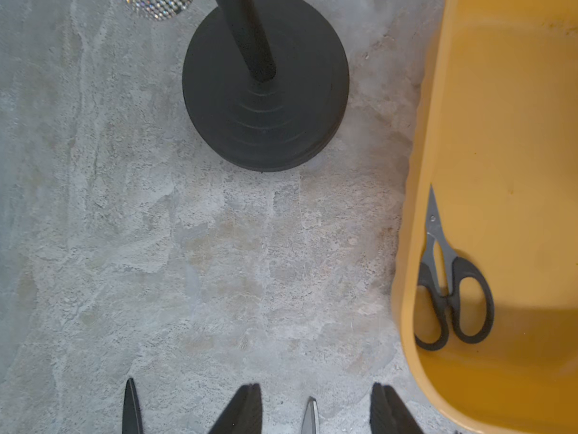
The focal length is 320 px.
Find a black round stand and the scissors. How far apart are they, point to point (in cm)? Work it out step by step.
Black round stand: at (272, 122), depth ≈ 20.0 cm
Scissors: at (459, 267), depth ≈ 20.9 cm
Gap across the image ≈ 14.9 cm
Depth gap = 20.9 - 20.0 = 0.9 cm
Straight-line distance = sqrt(gap across the image^2 + depth gap^2) = sqrt(14.9^2 + 0.9^2) = 14.9 cm
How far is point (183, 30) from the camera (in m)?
0.218
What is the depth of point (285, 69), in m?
0.199
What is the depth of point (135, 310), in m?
0.210
